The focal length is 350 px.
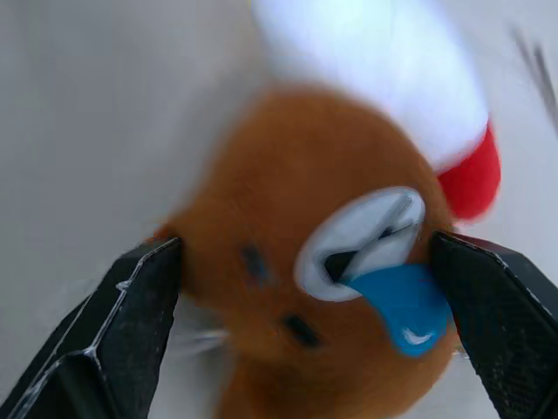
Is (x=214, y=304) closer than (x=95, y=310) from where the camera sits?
No

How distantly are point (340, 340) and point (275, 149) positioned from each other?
5.2cm

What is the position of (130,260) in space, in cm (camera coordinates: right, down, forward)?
(-3.1, 1.1, 7.4)

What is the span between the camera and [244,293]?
0.09m

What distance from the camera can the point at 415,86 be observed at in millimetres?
114

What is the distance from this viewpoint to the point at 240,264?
0.09 metres

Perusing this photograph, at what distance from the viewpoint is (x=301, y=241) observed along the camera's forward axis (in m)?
0.09

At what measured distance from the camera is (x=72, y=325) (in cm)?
6.1

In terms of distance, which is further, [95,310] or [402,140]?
[402,140]

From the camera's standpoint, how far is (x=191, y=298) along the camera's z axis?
9.5 centimetres

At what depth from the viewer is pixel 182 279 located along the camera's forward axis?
3.69 inches

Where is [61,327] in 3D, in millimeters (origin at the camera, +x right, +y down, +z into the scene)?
(-38, 21, 60)

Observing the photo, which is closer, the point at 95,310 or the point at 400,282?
the point at 95,310

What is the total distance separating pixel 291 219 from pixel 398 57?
6.8cm

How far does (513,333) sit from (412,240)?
0.03 m

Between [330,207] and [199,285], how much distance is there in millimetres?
40

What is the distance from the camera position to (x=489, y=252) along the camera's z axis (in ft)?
0.24

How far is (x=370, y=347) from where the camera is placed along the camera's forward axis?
3.45 inches

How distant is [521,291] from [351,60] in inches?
3.15

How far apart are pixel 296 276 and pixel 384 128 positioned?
0.05m

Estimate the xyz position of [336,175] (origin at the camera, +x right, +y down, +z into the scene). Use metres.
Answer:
(0.016, -0.009, 0.089)
